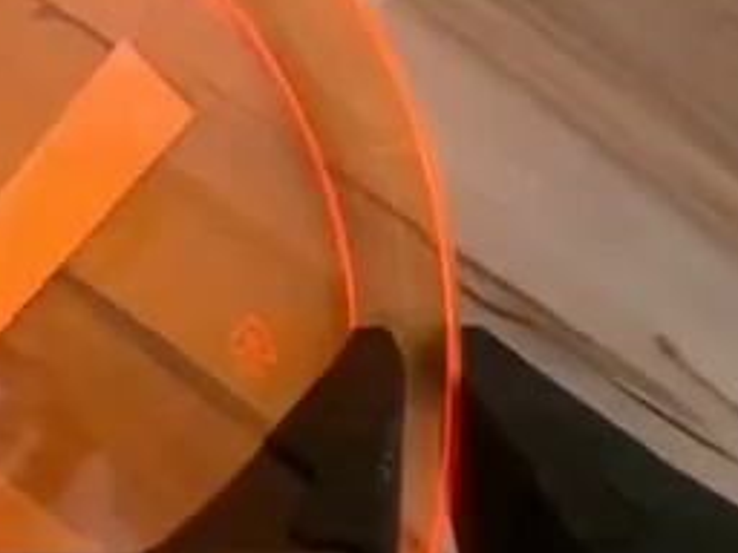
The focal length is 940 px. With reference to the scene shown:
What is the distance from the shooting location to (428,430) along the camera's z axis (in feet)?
0.339

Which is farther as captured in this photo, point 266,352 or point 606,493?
point 266,352

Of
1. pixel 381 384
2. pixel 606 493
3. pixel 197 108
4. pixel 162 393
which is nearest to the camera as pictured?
pixel 606 493

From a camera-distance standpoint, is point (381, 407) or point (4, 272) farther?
point (4, 272)

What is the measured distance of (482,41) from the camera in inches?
3.75

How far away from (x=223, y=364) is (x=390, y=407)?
0.046 metres

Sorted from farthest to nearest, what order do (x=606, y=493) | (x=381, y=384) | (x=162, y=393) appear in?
(x=162, y=393) → (x=381, y=384) → (x=606, y=493)

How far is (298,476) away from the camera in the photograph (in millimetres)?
70

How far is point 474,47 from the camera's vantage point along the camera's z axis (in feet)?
0.314

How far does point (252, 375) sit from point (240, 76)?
1.57 inches

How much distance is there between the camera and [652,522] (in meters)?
0.064

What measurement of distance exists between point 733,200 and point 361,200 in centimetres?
4.0

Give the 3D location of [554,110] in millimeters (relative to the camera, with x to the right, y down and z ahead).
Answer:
(19, -17, 96)

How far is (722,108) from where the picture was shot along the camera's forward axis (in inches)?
3.57

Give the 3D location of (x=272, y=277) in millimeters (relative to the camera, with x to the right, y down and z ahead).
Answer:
(-12, 0, 117)

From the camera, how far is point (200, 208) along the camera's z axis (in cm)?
11.5

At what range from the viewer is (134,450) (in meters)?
0.136

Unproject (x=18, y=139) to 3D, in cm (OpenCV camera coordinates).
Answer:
(-4.6, -1.8, 11.9)

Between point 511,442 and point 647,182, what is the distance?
0.035 metres

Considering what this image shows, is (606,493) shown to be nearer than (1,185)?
Yes

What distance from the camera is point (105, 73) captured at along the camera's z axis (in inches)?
4.39
